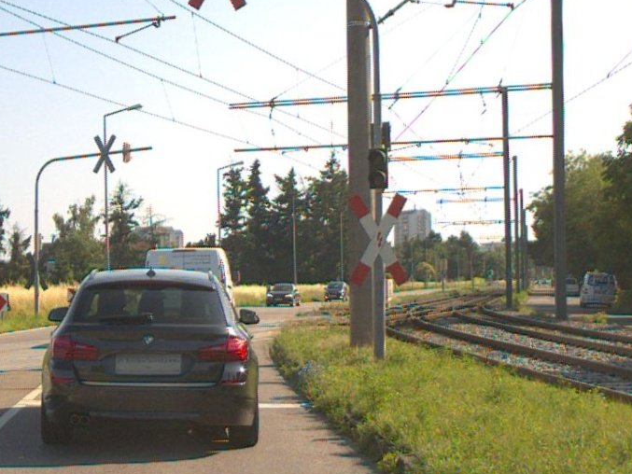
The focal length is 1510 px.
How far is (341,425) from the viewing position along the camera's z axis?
1444cm

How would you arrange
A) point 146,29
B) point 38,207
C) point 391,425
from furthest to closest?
point 38,207 > point 146,29 > point 391,425

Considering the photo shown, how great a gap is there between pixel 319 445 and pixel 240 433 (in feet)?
2.67

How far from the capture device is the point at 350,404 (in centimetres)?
1465

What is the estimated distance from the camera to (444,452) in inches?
417

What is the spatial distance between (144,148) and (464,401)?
3664 cm

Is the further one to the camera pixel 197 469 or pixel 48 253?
pixel 48 253

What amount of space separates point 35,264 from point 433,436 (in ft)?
132

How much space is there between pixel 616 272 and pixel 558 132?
3001 centimetres

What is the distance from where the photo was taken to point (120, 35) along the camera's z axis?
1095 inches

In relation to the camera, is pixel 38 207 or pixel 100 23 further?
pixel 38 207

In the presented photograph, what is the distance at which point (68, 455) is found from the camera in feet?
39.6

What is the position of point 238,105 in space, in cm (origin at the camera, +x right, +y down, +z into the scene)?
(-278, -446, 5368)

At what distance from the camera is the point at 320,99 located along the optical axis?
53183 mm

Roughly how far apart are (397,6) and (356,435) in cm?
1272

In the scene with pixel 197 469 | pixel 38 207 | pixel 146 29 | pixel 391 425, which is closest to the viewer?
pixel 197 469

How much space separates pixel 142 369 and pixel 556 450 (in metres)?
3.33

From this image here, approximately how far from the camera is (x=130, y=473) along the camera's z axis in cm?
1115

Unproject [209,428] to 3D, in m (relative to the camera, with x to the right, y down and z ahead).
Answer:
(-0.88, 1.52, 12.50)

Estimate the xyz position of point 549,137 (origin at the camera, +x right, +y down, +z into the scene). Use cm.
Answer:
(780, -320, 5199)

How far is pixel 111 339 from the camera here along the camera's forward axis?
11.7 metres

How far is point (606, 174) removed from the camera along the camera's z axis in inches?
2357
